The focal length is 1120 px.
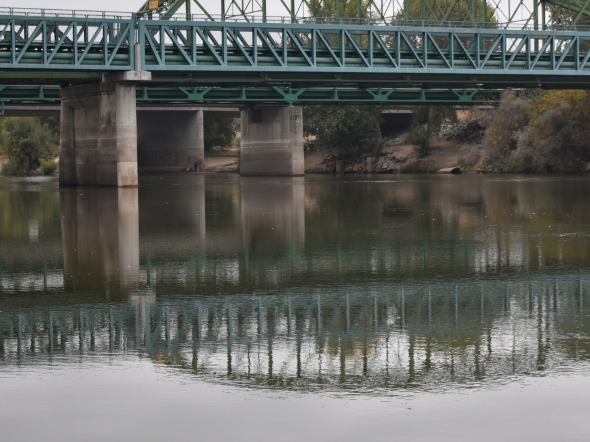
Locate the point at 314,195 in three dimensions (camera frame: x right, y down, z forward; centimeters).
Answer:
(101, -132, 5785)

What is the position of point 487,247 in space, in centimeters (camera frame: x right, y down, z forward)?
(439, 61, 2552)

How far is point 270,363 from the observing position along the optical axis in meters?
12.5

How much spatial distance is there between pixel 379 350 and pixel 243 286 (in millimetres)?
6396

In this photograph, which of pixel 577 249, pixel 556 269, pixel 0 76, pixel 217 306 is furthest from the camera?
pixel 0 76

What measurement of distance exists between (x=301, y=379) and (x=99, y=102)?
6342 centimetres

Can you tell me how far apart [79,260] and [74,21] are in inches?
1925

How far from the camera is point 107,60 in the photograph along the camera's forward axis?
70.9m

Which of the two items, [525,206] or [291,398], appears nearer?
[291,398]

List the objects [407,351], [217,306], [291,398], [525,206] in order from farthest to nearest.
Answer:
1. [525,206]
2. [217,306]
3. [407,351]
4. [291,398]

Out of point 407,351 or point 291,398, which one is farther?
point 407,351

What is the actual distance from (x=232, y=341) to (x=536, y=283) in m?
6.86

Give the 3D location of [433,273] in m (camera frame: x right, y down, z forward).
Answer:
(2.56, 0.97, 20.70)

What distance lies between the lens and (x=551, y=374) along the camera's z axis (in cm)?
1158

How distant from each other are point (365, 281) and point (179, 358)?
7.28 metres

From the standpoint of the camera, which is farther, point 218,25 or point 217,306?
point 218,25

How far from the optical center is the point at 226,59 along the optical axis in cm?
7680

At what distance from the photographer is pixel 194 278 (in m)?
20.5

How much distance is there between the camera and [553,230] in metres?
30.1

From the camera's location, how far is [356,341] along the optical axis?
45.2 ft

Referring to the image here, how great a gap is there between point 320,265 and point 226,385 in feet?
36.4

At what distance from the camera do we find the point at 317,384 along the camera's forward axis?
11338 millimetres

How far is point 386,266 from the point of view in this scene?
870 inches
